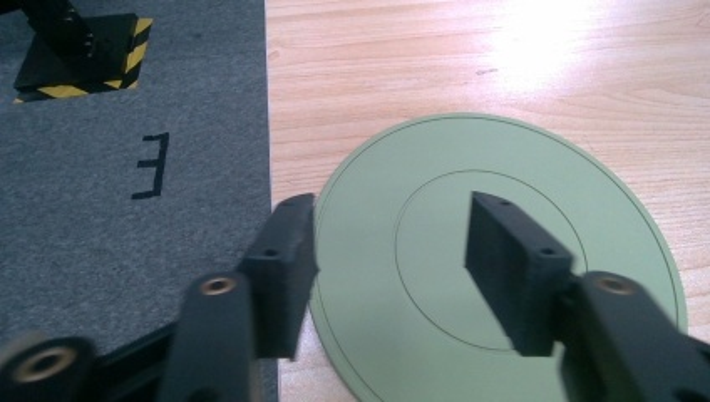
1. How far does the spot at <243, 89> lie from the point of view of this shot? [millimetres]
~1054 mm
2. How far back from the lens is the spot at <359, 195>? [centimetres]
~17.5 cm
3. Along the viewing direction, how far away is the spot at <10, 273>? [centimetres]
~79.8 cm
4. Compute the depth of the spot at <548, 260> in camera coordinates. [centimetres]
~7.1 cm
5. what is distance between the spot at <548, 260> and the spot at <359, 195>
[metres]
~0.111 m
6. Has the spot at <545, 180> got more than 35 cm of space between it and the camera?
no
